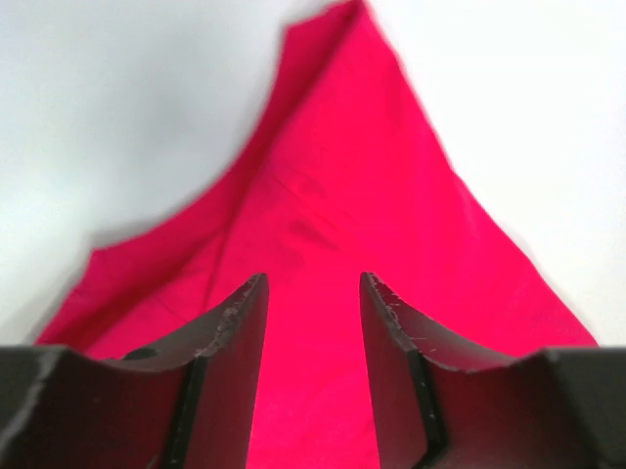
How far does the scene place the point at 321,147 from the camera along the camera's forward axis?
21.1 centimetres

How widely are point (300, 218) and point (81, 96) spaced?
11.7cm

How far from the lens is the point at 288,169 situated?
206mm

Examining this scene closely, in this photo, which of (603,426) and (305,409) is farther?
(305,409)

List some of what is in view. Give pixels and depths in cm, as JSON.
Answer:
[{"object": "crimson t-shirt", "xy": [334, 225], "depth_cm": 22.0}]

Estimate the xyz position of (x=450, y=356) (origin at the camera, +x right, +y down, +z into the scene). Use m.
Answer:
(0.025, 0.023, 0.070)

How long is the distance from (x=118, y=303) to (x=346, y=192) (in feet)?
0.428

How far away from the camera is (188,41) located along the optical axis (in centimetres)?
18.3

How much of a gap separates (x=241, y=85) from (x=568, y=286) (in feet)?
1.052

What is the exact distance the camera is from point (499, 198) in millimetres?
280

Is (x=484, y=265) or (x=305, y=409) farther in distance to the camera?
(x=484, y=265)

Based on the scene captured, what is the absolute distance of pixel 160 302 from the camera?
18.7 centimetres

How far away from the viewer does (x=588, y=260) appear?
34.0cm

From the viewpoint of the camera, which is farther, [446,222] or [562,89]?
[562,89]

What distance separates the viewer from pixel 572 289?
0.337 metres

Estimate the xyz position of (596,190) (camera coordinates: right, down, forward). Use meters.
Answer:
(0.244, -0.035, 0.328)

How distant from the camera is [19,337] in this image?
0.574 feet

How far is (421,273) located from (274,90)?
0.143 metres
